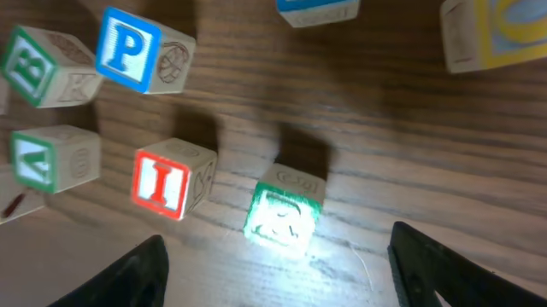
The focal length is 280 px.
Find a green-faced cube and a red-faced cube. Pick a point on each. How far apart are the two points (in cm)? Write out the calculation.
Green-faced cube: pixel (48, 60), depth ~ 13.4 cm
Red-faced cube: pixel (175, 165), depth ~ 12.9 cm
Difference in the image plane ~ 8.2 cm
Depth difference = 13.4 - 12.9 = 0.5 cm
Total distance = sqrt(difference in the image plane**2 + depth difference**2) = sqrt(8.2**2 + 0.5**2) = 8.2 cm
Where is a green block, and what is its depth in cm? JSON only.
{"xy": [32, 150], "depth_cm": 15.0}
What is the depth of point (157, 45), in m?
0.12
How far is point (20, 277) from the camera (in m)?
0.23
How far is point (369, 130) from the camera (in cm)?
13.3
